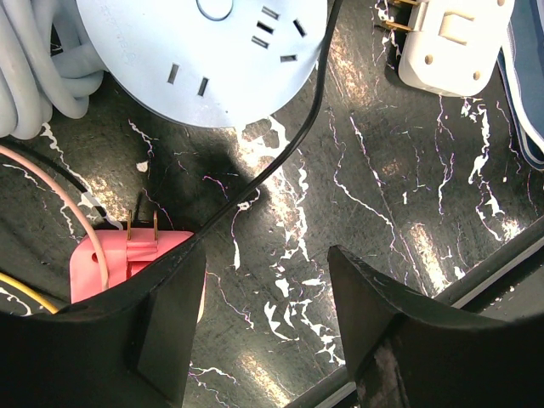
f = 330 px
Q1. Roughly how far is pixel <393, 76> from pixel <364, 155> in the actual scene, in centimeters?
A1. About 4.9cm.

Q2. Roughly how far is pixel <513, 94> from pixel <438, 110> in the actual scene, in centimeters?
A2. About 5.9cm.

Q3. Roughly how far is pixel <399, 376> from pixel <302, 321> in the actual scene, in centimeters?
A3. About 15.6cm.

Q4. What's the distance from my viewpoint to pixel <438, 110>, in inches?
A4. The camera is 8.2in from pixel <438, 110>.

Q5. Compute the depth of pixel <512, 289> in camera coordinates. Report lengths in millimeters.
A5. Roughly 277mm from the viewpoint.

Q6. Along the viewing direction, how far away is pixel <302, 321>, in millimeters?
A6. Looks like 224mm.

